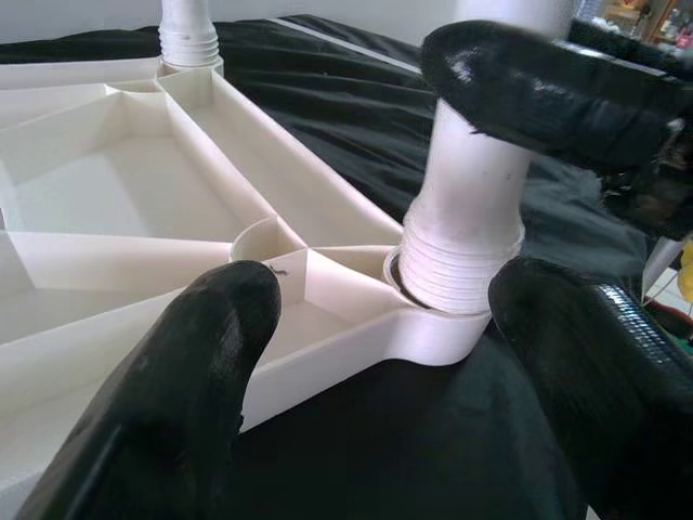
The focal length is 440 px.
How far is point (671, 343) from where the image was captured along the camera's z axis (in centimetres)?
6.3

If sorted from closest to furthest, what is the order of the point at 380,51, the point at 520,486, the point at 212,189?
the point at 520,486, the point at 212,189, the point at 380,51

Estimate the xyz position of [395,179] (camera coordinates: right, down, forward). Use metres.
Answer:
(0.037, -0.061, 0.343)

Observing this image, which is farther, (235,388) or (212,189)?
(212,189)

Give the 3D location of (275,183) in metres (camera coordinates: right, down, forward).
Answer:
(-0.048, -0.049, 0.290)

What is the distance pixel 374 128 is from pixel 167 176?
7.94 inches

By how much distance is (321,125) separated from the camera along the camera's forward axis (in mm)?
400

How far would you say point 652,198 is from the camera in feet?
0.37

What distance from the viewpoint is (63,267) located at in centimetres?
20.3

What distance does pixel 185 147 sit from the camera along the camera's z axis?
310mm

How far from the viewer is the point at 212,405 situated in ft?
0.21

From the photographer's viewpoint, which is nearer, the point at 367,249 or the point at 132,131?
the point at 367,249

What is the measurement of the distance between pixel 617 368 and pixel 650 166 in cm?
6.8

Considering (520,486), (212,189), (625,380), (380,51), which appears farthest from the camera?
(380,51)

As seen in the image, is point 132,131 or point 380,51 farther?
point 380,51

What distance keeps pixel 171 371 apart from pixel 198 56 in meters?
0.38

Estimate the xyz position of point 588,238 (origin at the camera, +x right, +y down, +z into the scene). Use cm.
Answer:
(17.7, -1.4, 32.3)

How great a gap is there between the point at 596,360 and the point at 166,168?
291mm

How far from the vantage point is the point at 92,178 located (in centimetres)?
27.7

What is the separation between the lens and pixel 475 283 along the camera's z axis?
0.19 metres

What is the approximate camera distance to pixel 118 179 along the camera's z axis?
28.1 centimetres

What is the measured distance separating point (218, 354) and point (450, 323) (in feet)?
0.48

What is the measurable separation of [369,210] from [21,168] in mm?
215
